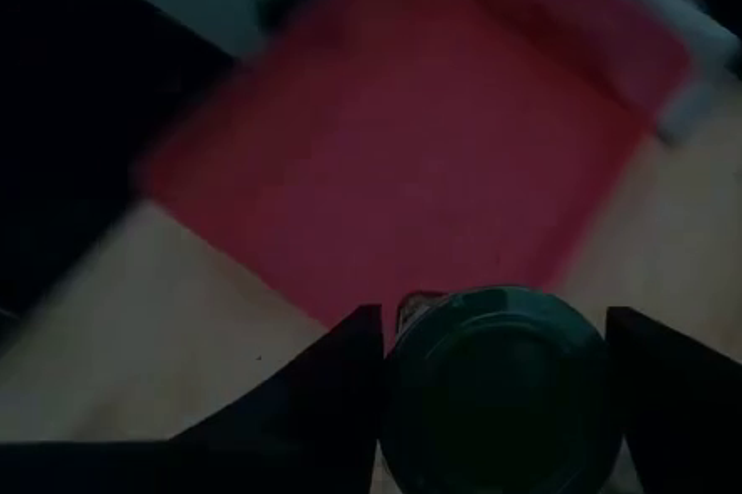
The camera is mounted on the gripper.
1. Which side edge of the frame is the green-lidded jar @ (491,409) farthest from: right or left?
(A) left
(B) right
(A) left
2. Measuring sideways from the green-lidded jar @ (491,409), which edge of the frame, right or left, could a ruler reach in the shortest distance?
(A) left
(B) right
(B) right
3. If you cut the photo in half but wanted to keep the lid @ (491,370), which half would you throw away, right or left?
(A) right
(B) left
(B) left
